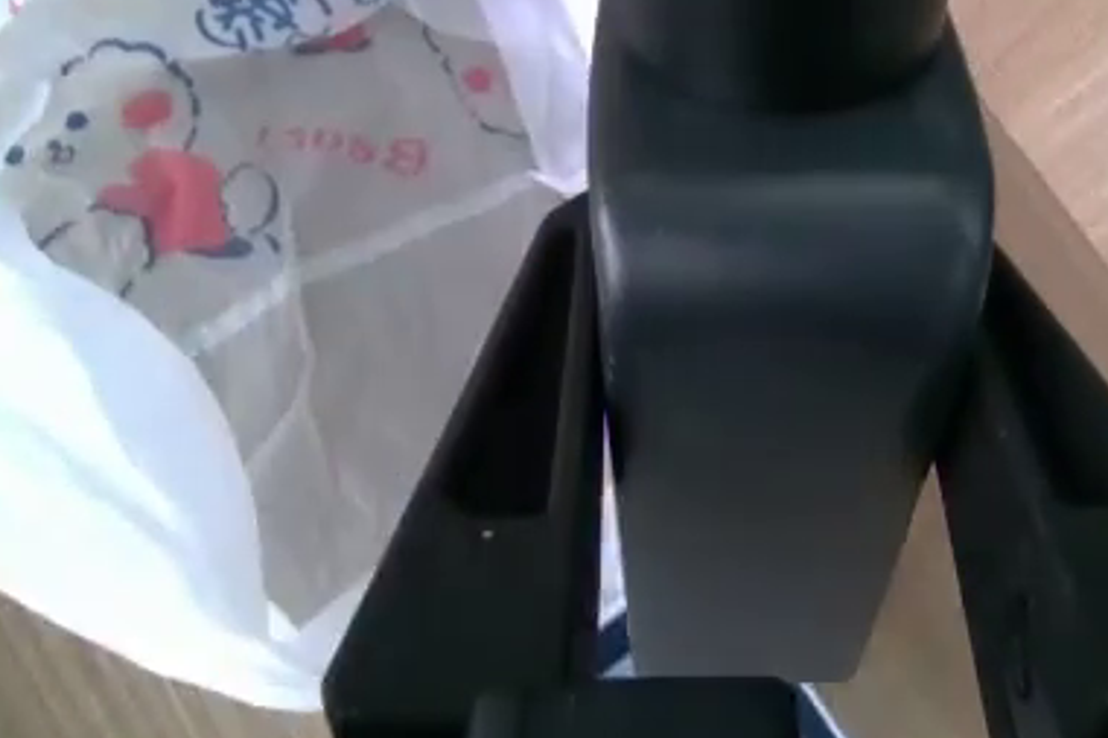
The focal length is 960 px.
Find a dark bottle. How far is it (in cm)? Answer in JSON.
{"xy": [785, 132], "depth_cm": 8.1}
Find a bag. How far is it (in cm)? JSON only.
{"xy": [179, 147], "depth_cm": 35.0}
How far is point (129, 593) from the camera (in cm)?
21.5
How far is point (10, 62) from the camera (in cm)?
29.9
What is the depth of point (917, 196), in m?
0.078
